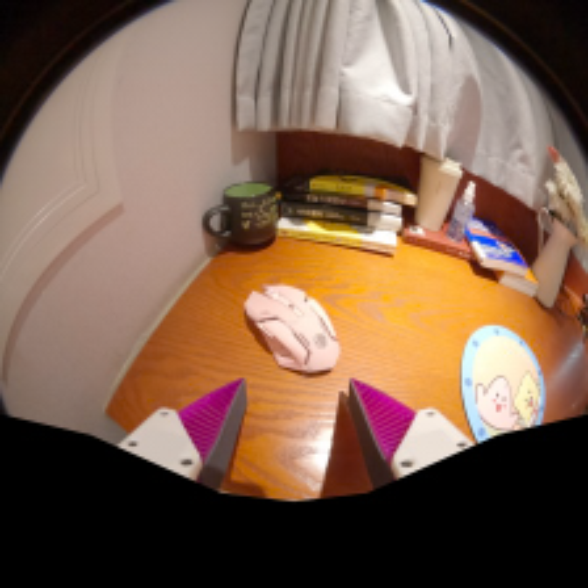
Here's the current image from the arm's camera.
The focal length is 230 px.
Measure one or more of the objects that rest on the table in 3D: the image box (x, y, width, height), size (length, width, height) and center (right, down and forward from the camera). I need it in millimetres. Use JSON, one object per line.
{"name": "pink computer mouse", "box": [244, 286, 97, 87], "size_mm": [114, 62, 39], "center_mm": [-3, 34, 239]}

